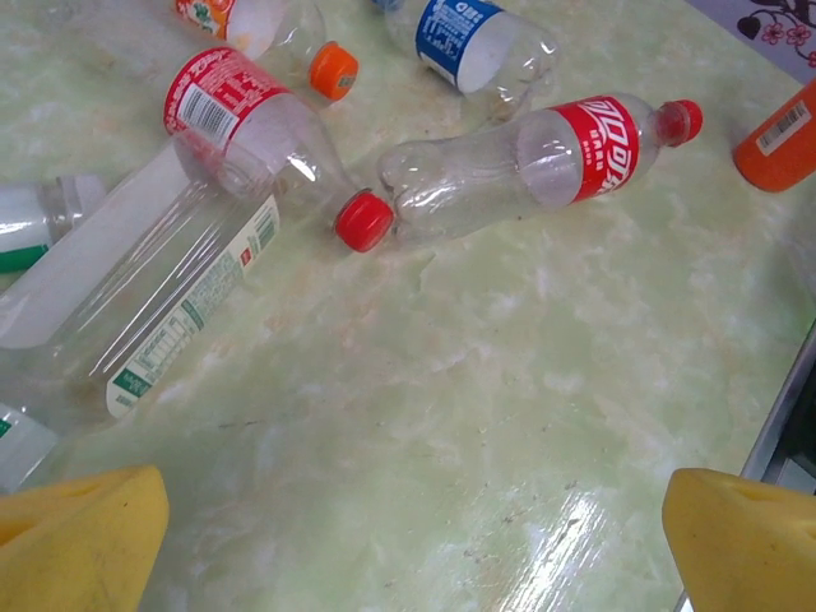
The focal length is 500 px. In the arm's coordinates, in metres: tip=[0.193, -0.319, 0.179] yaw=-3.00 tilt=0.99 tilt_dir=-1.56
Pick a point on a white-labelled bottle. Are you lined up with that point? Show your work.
White-labelled bottle: at (559, 156)
Spot straight below the gripper: (346, 519)
Offset right in the image: about 0.103 m
Offset up in the image: about 0.190 m
Image right, in the arm's axes = (cos(yaw), sin(yaw)) = (cos(-3.00), sin(-3.00)) = (-0.990, -0.141)
Image up, in the arm's axes = (-sin(yaw), cos(yaw)) = (0.141, -0.990)
Move = offset right * image right + offset up * image up = 0.103 * (-0.990, -0.141) + 0.190 * (0.141, -0.990) = (-0.075, -0.203) m
New position = tip + move = (0.193, -0.319) + (-0.075, -0.203) = (0.118, -0.522) m
Length of the move = sqrt((-0.075)^2 + (-0.203)^2) = 0.216 m
Lined up (within 0.02 m)? 0.216 >= 0.02, so no
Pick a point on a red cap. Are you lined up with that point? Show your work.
Red cap: at (364, 222)
Spot straight below the gripper: (346, 519)
Offset right in the image: about -0.005 m (measured in the arm's xy plane; from this camera angle, the point appears right of the landing spot)
Offset up in the image: about 0.138 m
Image right, in the arm's axes = (cos(yaw), sin(yaw)) = (cos(-3.00), sin(-3.00)) = (-0.990, -0.141)
Image up, in the arm's axes = (-sin(yaw), cos(yaw)) = (0.141, -0.990)
Move = offset right * image right + offset up * image up = -0.005 * (-0.990, -0.141) + 0.138 * (0.141, -0.990) = (0.024, -0.136) m
New position = tip + move = (0.193, -0.319) + (0.024, -0.136) = (0.217, -0.455) m
Length of the move = sqrt(0.024^2 + (-0.136)^2) = 0.138 m
Lined up (within 0.02 m)? 0.138 >= 0.02, so no
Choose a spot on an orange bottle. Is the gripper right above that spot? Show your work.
Orange bottle: at (774, 158)
Spot straight below the gripper: (346, 519)
Offset right in the image: about 0.298 m
Offset up in the image: about 0.255 m
Image right, in the arm's axes = (cos(yaw), sin(yaw)) = (cos(-3.00), sin(-3.00)) = (-0.990, -0.141)
Image up, in the arm's axes = (-sin(yaw), cos(yaw)) = (0.141, -0.990)
Move = offset right * image right + offset up * image up = 0.298 * (-0.990, -0.141) + 0.255 * (0.141, -0.990) = (-0.259, -0.294) m
New position = tip + move = (0.193, -0.319) + (-0.259, -0.294) = (-0.066, -0.613) m
Length of the move = sqrt((-0.259)^2 + (-0.294)^2) = 0.392 m
Lined up (within 0.02 m)? 0.392 >= 0.02, so no
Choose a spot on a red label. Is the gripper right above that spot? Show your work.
Red label: at (604, 126)
Spot straight below the gripper: (346, 519)
Offset right in the image: about 0.131 m
Offset up in the image: about 0.214 m
Image right, in the arm's axes = (cos(yaw), sin(yaw)) = (cos(-3.00), sin(-3.00)) = (-0.990, -0.141)
Image up, in the arm's axes = (-sin(yaw), cos(yaw)) = (0.141, -0.990)
Move = offset right * image right + offset up * image up = 0.131 * (-0.990, -0.141) + 0.214 * (0.141, -0.990) = (-0.100, -0.230) m
New position = tip + move = (0.193, -0.319) + (-0.100, -0.230) = (0.093, -0.549) m
Length of the move = sqrt((-0.100)^2 + (-0.230)^2) = 0.251 m
Lined up (within 0.02 m)? 0.251 >= 0.02, so no
